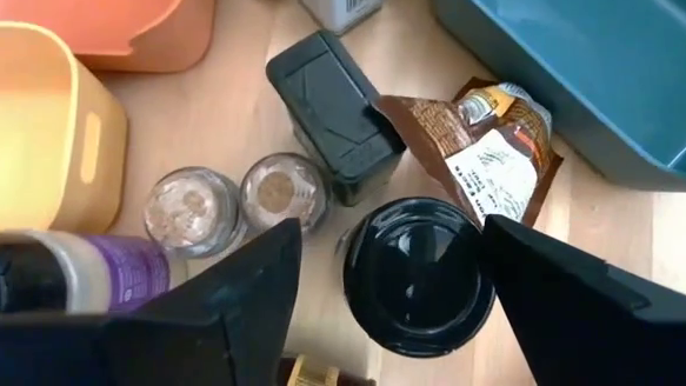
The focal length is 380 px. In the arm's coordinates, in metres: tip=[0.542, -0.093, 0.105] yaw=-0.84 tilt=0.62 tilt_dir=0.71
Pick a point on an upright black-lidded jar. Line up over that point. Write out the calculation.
Upright black-lidded jar: at (418, 274)
Going straight down, the gripper lands at: (386, 240)
Offset right in the image ≈ 0.009 m
Offset up in the image ≈ -0.009 m
Image right, in the arm's axes = (cos(yaw), sin(yaw)) = (cos(-0.84), sin(-0.84)) = (0.667, -0.745)
Image up, in the arm's axes = (-sin(yaw), cos(yaw)) = (0.745, 0.667)
Move = offset right × image right + offset up × image up = 0.009 × (0.667, -0.745) + (-0.009) × (0.745, 0.667) = (-0.001, -0.013) m
Target = tip + move = (0.542, -0.093) + (-0.001, -0.013) = (0.541, -0.106) m
Distance to move = √((-0.001)² + (-0.013)²) = 0.013 m
Lined up before moving (within 0.02 m)? 0.013 < 0.02, so yes
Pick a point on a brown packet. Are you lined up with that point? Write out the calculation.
Brown packet: at (483, 150)
Going straight down, the gripper lands at: (386, 240)
Offset right in the image ≈ 0.049 m
Offset up in the image ≈ 0.044 m
Image right, in the arm's axes = (cos(yaw), sin(yaw)) = (cos(-0.84), sin(-0.84)) = (0.667, -0.745)
Image up, in the arm's axes = (-sin(yaw), cos(yaw)) = (0.745, 0.667)
Move = offset right × image right + offset up × image up = 0.049 × (0.667, -0.745) + 0.044 × (0.745, 0.667) = (0.065, -0.007) m
Target = tip + move = (0.542, -0.093) + (0.065, -0.007) = (0.607, -0.100) m
Distance to move = √(0.065² + (-0.007)²) = 0.065 m
Lined up (within 0.02 m)? 0.065 ≥ 0.02, so no
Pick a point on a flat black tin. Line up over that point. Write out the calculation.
Flat black tin: at (334, 115)
Going straight down, the gripper lands at: (386, 240)
Offset right in the image ≈ -0.015 m
Offset up in the image ≈ 0.047 m
Image right, in the arm's axes = (cos(yaw), sin(yaw)) = (cos(-0.84), sin(-0.84)) = (0.667, -0.745)
Image up, in the arm's axes = (-sin(yaw), cos(yaw)) = (0.745, 0.667)
Move = offset right × image right + offset up × image up = -0.015 × (0.667, -0.745) + 0.047 × (0.745, 0.667) = (0.025, 0.043) m
Target = tip + move = (0.542, -0.093) + (0.025, 0.043) = (0.567, -0.050) m
Distance to move = √(0.025² + 0.043²) = 0.050 m
Lined up before moving (within 0.02 m)? 0.050 ≥ 0.02, so no
